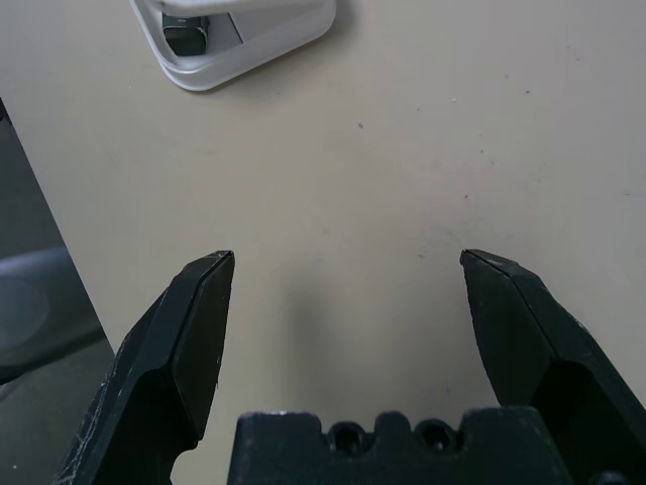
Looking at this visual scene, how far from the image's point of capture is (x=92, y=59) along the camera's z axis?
18.4 cm

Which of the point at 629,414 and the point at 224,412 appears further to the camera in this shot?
the point at 224,412

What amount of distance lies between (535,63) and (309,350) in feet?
0.534

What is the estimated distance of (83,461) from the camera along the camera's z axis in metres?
0.060

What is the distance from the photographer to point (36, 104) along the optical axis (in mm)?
182

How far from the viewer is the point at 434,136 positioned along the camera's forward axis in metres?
0.177

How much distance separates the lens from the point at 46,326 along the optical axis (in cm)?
30.8

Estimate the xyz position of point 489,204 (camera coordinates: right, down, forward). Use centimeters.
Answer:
(7.5, -1.6, 17.3)

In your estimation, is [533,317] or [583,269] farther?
[583,269]

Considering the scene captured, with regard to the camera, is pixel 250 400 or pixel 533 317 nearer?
pixel 533 317

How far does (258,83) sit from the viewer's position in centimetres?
18.1

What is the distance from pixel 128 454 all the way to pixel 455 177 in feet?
0.513

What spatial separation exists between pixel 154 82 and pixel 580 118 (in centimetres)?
19.3

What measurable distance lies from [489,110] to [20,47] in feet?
0.716

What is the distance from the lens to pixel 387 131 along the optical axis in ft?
0.583

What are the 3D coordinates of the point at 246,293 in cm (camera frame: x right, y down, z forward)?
(-3.0, 2.2, 17.2)

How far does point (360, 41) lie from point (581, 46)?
0.100 m

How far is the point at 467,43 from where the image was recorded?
0.180 metres

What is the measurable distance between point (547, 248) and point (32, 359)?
35.1 centimetres

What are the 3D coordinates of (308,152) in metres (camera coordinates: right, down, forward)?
(-0.004, -0.040, 0.178)

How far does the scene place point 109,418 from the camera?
66 millimetres
